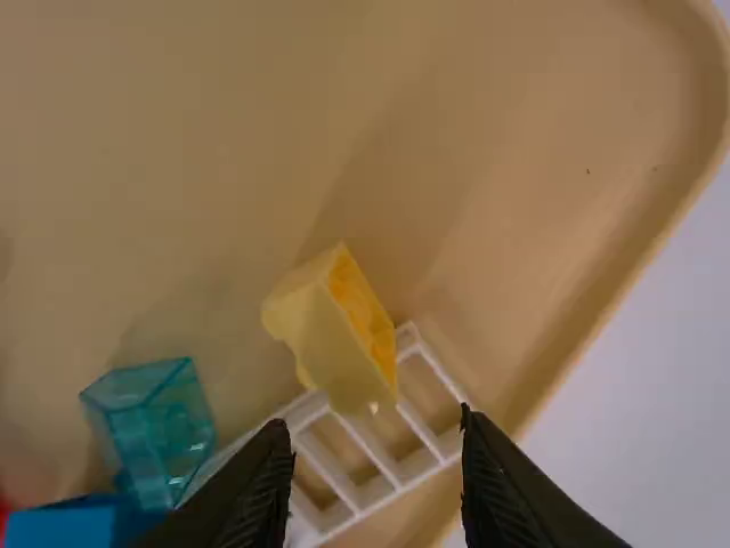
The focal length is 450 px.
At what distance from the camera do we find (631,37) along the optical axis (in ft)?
0.39

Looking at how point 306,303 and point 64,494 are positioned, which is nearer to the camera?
point 306,303

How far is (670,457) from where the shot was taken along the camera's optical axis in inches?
5.94

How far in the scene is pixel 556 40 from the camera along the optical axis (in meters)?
0.12

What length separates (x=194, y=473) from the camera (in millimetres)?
134

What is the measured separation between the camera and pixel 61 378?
14.8cm

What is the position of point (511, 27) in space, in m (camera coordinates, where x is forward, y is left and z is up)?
(0.120, -0.037, 0.068)

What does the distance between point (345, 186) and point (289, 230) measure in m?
0.02

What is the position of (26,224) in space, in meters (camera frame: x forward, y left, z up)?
(0.137, 0.108, 0.017)

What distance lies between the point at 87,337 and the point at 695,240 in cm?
19.4

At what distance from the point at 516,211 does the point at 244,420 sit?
11.0cm

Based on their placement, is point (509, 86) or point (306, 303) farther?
point (509, 86)

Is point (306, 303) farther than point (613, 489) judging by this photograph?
No

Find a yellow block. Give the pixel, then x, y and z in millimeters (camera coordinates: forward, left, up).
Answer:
(332, 325), at (90, 9, -10)

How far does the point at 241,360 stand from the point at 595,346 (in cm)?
11.5

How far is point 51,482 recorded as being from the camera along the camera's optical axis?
0.16 meters

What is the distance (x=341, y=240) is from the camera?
0.14 metres

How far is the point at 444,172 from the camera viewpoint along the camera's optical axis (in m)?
0.13

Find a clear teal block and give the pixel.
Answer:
[152,426]
